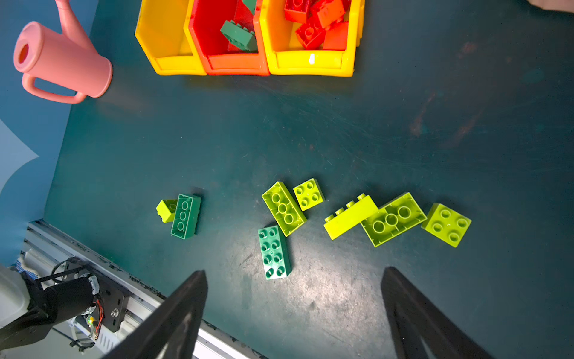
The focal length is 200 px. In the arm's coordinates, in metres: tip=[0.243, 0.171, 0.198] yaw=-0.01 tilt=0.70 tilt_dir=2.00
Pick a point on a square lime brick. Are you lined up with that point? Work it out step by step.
Square lime brick: at (308, 191)
Spot straight below the gripper: (334, 240)
Error right in the image ≈ -0.035 m
Error up in the image ≈ 0.057 m
Image right, in the arm's axes = (cos(yaw), sin(yaw)) = (cos(-0.01), sin(-0.01)) = (1.000, -0.010)
Image up, in the arm's axes = (-sin(yaw), cos(yaw)) = (0.010, 1.000)
Move = error right × image right + error up × image up = -0.035 × (1.000, -0.010) + 0.057 × (0.010, 1.000) = (-0.034, 0.057) m
Goal = tip + move = (0.243, 0.171) + (-0.034, 0.057) = (0.209, 0.228) m
Length of the move = √((-0.034)² + 0.057²) = 0.066 m
Lined up (within 0.02 m)? 0.066 ≥ 0.02, so no
